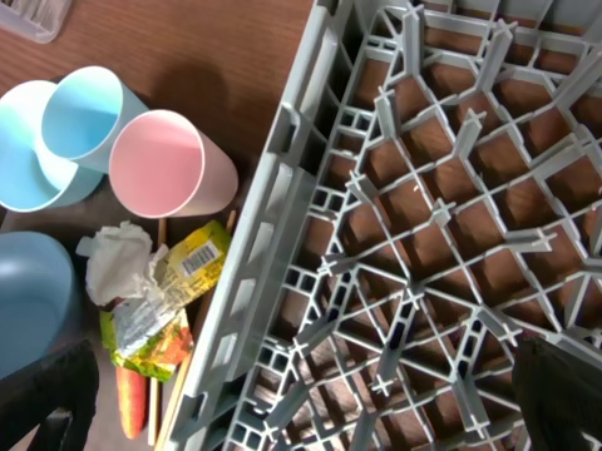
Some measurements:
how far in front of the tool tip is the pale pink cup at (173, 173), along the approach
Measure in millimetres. Around 241 mm forward.
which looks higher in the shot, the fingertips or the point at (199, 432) In the shot, the fingertips appear higher than the point at (199, 432).
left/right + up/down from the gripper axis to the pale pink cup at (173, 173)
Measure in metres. It's 0.109 m left and 0.028 m down in the gripper's frame.
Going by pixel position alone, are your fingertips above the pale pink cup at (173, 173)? No.
